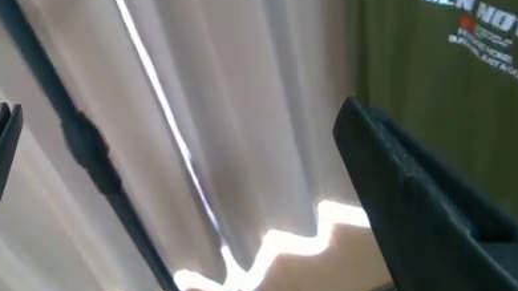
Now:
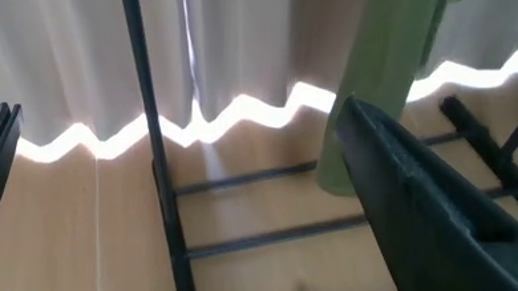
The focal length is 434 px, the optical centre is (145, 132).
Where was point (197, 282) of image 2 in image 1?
out of view
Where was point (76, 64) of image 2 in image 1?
[103, 261]
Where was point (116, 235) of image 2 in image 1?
out of view
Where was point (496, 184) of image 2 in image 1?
out of view
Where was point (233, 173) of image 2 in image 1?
out of view
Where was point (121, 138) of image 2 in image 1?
out of view
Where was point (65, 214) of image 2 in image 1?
out of view
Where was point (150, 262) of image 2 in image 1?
out of view
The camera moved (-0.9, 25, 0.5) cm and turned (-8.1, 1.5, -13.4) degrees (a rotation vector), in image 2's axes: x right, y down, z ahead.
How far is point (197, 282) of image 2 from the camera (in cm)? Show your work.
Same point in image 1: out of view, so can't triangulate
Depth ≈ 88.1 cm
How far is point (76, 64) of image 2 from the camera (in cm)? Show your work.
Same point in image 1: (103, 261)
Lens distortion: small
Corrected for the turn = (103, 261) rotated by (8.1, -1.5, 13.4) degrees = (72, 183)
Shift in y = 183 - 64 = 119 px
Pixels from centre = 183 - 132 = 51 px
Depth = (focal length × move down - pixels from centre × move ahead) / shift = (434 × 25 - 51 × 0.5) / 119 = (10850 - 25.5) / 119 = 10824.5 / 119 = 91.0 cm
